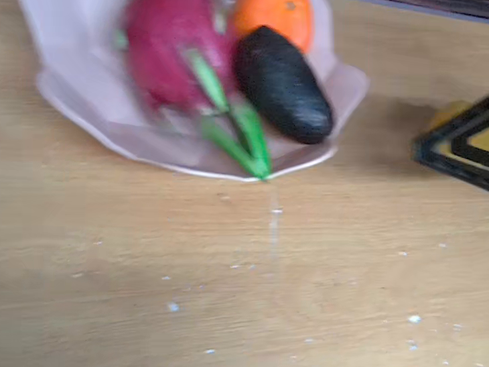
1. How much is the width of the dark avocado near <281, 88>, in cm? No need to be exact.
I'd say 5 cm.
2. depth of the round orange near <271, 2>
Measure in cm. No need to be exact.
It's about 33 cm away.
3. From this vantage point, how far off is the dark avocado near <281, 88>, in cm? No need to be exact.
Its depth is about 30 cm.
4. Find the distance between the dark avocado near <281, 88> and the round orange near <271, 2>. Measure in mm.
Looks like 76 mm.
